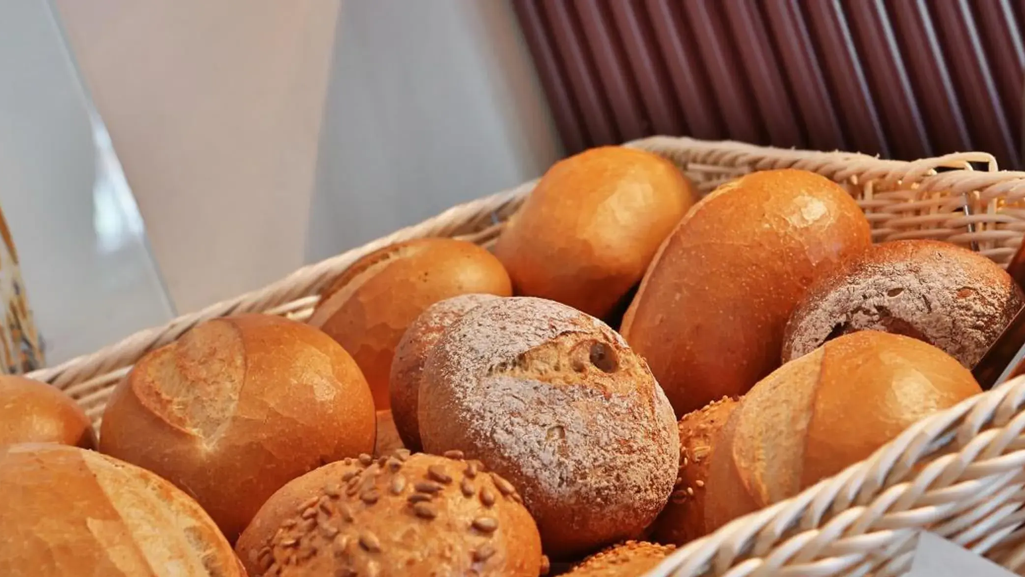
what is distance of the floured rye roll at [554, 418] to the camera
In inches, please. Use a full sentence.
The floured rye roll at [554, 418] appears at a camera distance of 18.4in.
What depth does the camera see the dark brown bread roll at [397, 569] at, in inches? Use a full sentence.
The depth of the dark brown bread roll at [397, 569] is 16.3in.
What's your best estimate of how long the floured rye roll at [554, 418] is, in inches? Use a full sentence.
In the real world, the longest dimension of the floured rye roll at [554, 418] is about 3.4in.
